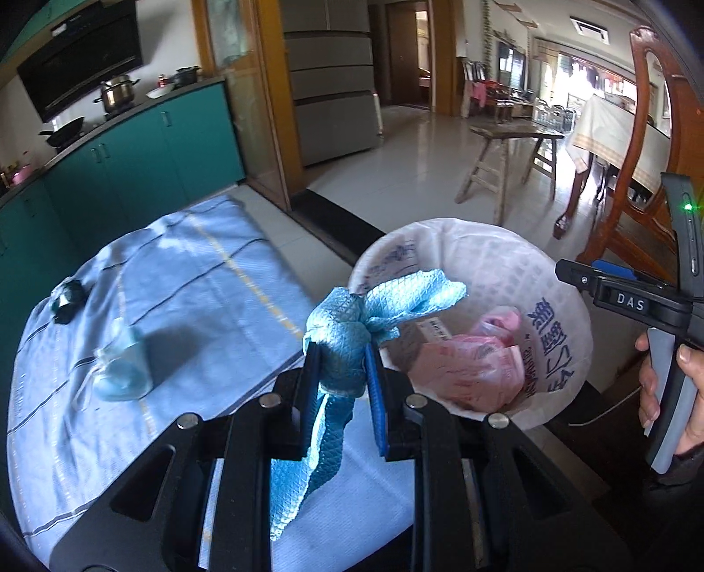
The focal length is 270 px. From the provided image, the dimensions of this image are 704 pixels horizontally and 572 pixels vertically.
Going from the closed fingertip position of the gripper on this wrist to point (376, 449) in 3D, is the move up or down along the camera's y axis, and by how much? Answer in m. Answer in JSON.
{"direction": "down", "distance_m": 0.073}

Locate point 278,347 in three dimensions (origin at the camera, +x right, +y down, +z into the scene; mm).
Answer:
(-51, 53, 214)

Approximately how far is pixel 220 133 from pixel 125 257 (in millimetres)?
1429

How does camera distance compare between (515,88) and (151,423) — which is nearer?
(151,423)

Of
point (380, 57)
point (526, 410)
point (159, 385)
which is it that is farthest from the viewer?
point (380, 57)

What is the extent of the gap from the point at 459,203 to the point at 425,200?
0.188 m

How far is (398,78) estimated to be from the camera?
364.8 cm

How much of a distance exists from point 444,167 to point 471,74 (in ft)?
9.340

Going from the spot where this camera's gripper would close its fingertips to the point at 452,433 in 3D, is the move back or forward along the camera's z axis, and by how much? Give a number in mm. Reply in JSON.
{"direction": "back", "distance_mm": 71}

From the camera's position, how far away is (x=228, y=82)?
1190 mm

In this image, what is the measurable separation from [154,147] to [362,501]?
69.82 inches

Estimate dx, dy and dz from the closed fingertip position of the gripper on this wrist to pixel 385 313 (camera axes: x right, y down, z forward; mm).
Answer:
(24, -19, 9)

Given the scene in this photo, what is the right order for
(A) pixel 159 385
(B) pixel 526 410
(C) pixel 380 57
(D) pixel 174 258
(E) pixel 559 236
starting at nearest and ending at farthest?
(B) pixel 526 410
(A) pixel 159 385
(D) pixel 174 258
(E) pixel 559 236
(C) pixel 380 57

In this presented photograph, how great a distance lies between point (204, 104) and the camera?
47.27 inches

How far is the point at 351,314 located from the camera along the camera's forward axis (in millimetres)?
132

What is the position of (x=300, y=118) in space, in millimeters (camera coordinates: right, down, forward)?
(-253, -1038, 1464)

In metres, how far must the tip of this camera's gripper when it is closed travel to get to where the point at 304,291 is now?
0.136

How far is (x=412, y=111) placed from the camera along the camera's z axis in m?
3.433

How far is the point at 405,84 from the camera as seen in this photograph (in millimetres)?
3777

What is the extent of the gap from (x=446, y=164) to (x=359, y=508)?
203.5 cm

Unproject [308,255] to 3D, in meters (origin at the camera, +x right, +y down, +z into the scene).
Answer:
(-0.129, -0.112, 1.089)

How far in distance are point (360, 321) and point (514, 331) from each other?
0.966 feet

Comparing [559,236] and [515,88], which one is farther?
[515,88]

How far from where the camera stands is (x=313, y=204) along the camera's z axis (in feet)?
4.490

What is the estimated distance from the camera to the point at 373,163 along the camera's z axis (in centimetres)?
175.5

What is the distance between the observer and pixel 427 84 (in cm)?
393.2

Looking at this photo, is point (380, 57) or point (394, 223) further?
point (380, 57)
